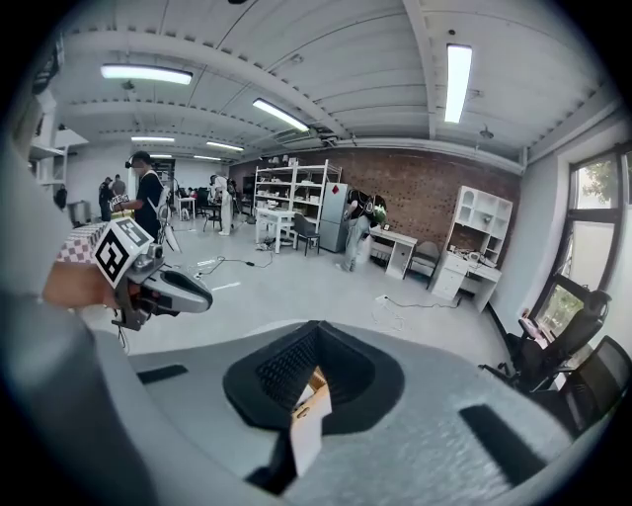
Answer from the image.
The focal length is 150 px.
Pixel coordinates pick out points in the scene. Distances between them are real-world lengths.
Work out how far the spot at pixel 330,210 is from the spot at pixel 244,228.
2.71 m
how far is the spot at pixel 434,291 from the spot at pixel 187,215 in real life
7.32 m
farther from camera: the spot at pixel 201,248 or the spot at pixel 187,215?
the spot at pixel 187,215
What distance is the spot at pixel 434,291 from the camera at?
2.10 m
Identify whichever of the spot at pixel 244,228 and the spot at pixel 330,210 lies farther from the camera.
the spot at pixel 244,228
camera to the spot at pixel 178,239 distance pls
2.67 m
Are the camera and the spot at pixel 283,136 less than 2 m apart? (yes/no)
no
